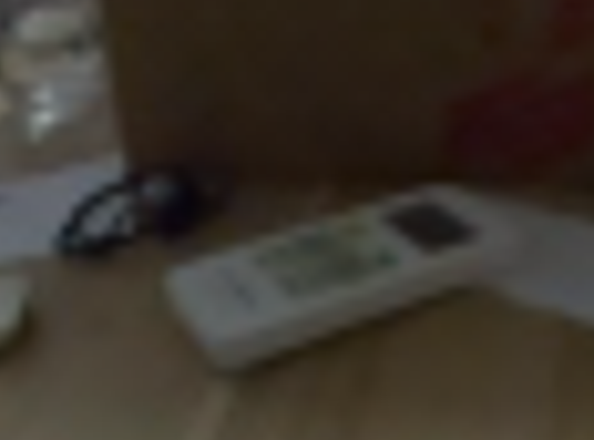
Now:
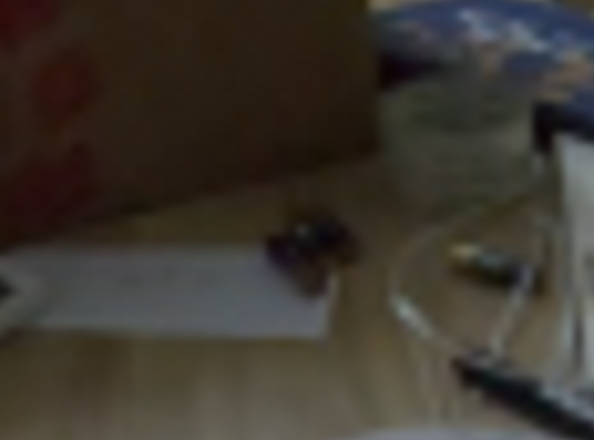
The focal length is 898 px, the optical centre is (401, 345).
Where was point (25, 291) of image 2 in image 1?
[490, 241]
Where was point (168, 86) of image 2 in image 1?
out of view
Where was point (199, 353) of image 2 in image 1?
out of view
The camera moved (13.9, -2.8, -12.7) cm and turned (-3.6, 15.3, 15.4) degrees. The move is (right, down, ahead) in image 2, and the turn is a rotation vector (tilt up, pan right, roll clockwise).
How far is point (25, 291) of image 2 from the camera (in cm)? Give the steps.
In image 1: (490, 241)
Lens distortion: too large to triangulate
Depth by eye ~ 47.2 cm
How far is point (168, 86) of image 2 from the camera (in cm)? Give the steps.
In image 1: out of view, so can't triangulate
Depth by eye ~ 50.9 cm
